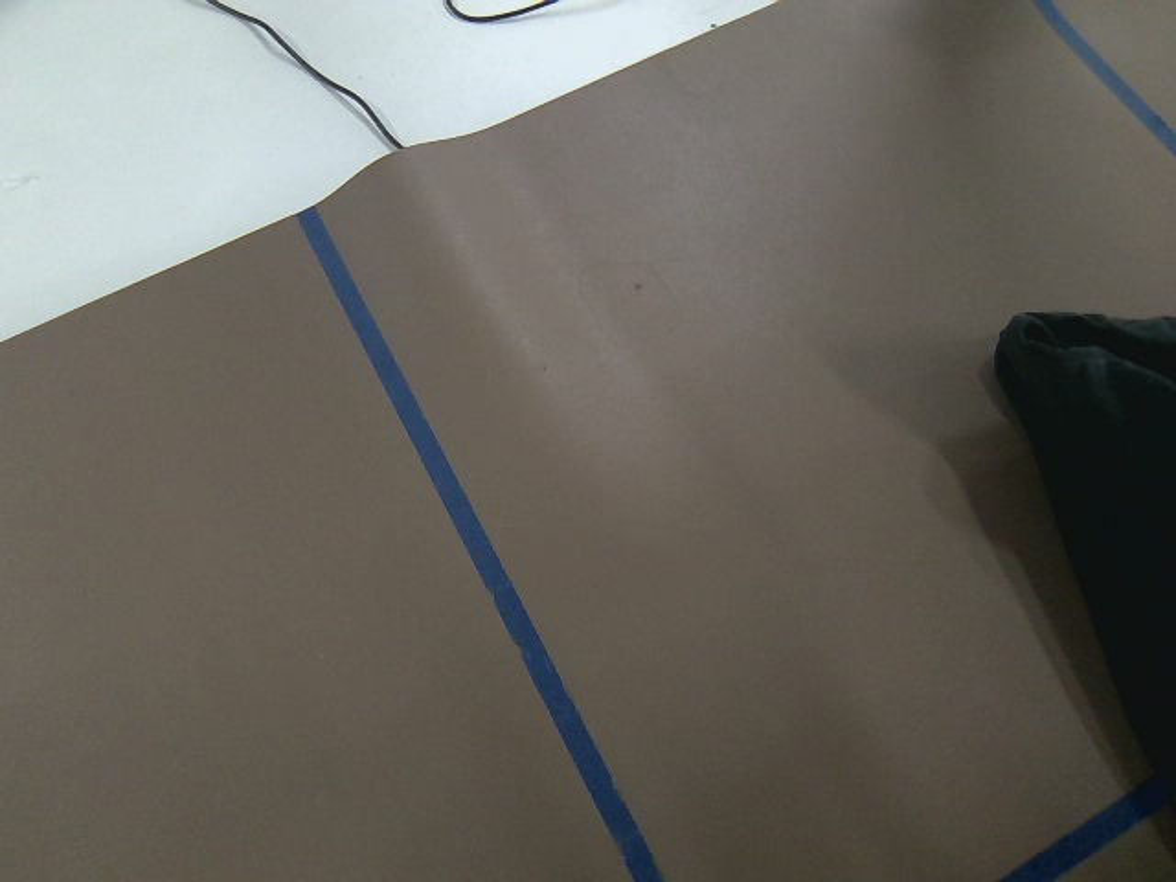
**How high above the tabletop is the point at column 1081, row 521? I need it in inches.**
It's 0.8 inches up.

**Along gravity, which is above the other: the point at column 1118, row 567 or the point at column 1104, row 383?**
The point at column 1104, row 383 is higher.

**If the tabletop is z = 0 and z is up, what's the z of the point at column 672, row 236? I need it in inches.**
It's 0.0 inches up.

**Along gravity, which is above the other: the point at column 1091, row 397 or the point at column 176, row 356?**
The point at column 1091, row 397 is higher.

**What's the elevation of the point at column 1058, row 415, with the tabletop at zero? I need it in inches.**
It's 1.4 inches up.

